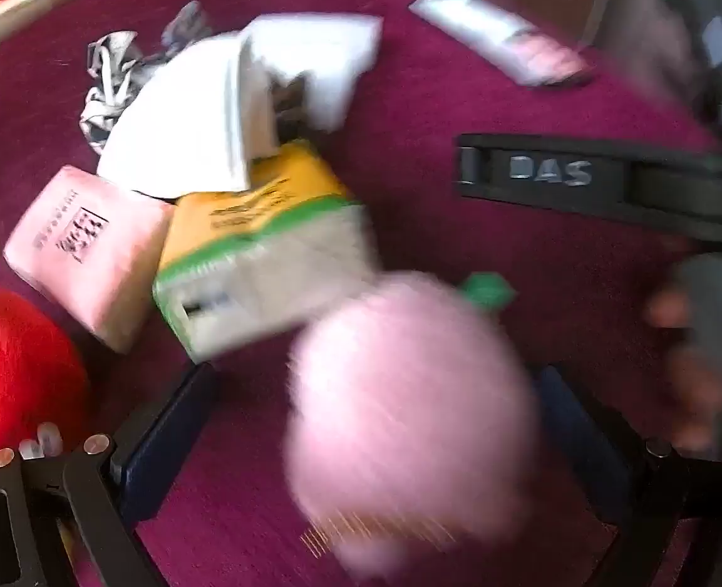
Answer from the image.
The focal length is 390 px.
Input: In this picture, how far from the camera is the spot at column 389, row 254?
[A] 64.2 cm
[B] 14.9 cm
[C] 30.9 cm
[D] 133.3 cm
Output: [B] 14.9 cm
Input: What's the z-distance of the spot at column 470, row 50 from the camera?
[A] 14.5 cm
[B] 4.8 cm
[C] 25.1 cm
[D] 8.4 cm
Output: [C] 25.1 cm
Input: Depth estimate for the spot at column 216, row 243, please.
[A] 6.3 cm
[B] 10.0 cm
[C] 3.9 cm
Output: [B] 10.0 cm
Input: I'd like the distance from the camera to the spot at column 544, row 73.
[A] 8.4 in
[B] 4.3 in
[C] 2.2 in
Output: [A] 8.4 in
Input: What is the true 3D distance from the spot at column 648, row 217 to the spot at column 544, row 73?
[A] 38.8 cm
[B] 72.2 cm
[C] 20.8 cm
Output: [C] 20.8 cm
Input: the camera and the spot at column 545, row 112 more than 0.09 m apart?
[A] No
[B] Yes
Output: [B] Yes
